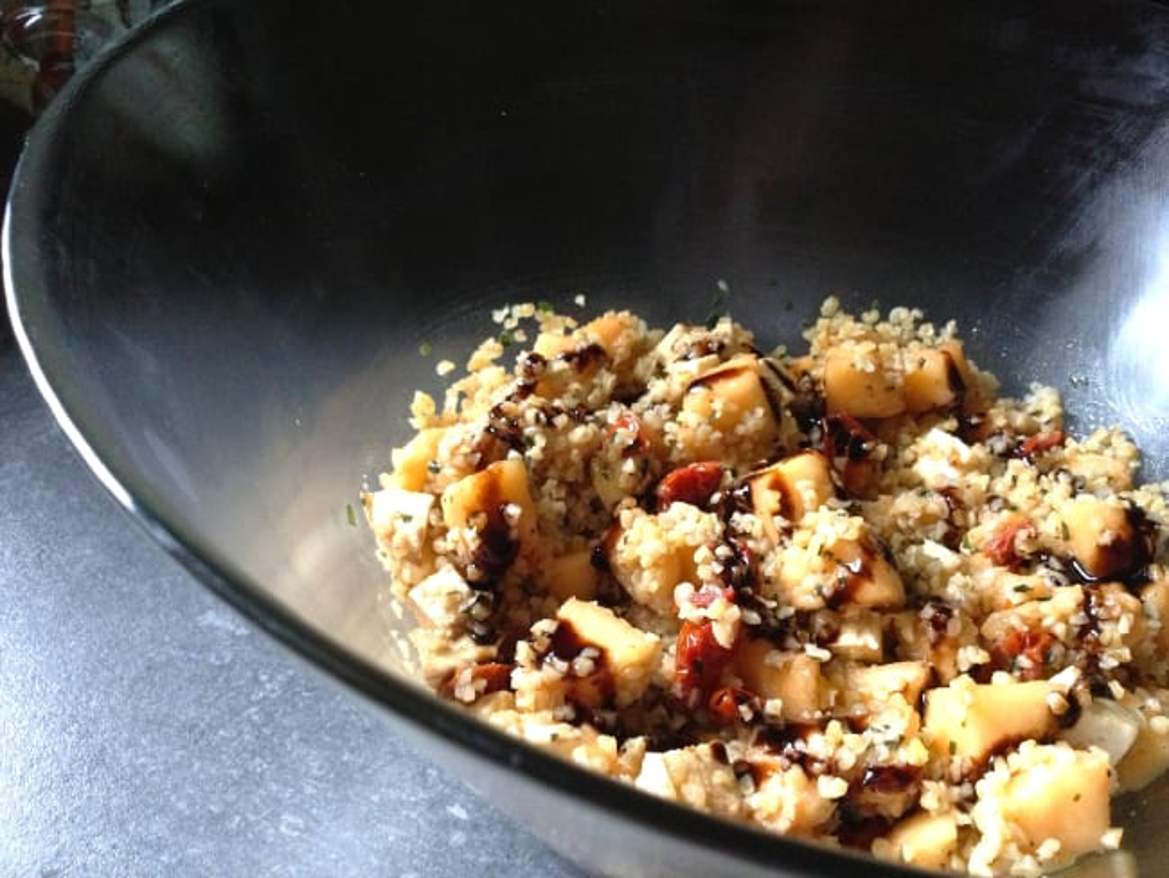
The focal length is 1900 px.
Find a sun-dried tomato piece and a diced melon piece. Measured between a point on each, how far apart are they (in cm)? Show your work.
Sun-dried tomato piece: at (698, 661), depth ~ 39.5 cm
Diced melon piece: at (986, 716), depth ~ 38.3 cm
Offset in the image plane ~ 5.8 cm
Depth offset = 39.5 - 38.3 = 1.2 cm
Distance = sqrt(offset in the image plane**2 + depth offset**2) = sqrt(5.8**2 + 1.2**2) = 5.9 cm
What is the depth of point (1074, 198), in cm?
48.0
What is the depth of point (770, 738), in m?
0.39
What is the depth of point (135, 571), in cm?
48.1
